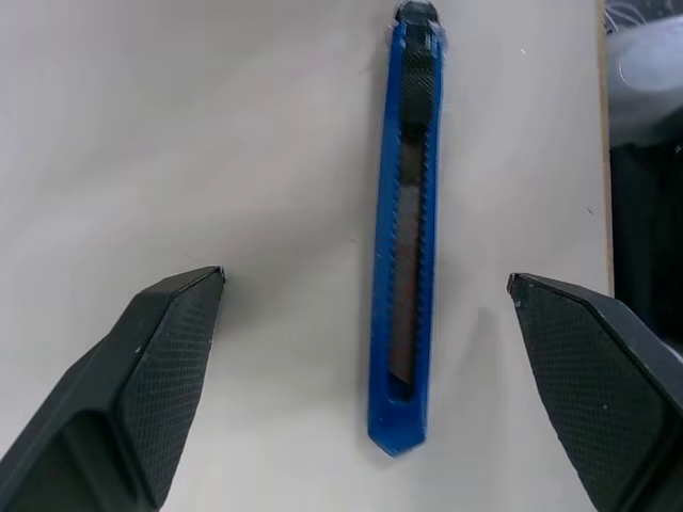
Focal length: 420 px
**Question:** Say the depth of the blue cutter at (406, 235). Give it in mm. Tell me briefly.
**Answer:** Looks like 101 millimeters.

**Question:** Given 180 millimeters, is the spot at (359, 227) nearer the camera than that?
**Answer:** Yes

**Question:** How far would I have to move to get from the blue cutter at (406, 235) to the spot at (460, 306) in a straight line in mm? Answer in a sentence.
**Answer:** That's roughly 23 millimeters.

**Question:** Roughly how far is the spot at (368, 69) from the spot at (359, 227) in the actual scene in mm? Answer in a sentence.
**Answer:** The distance is about 43 millimeters.

**Question:** Find the real distance, not the image one, between the spot at (499, 228) and the spot at (226, 246). Give it in mm. Answer in a sentence.
**Answer:** It's about 69 millimeters.

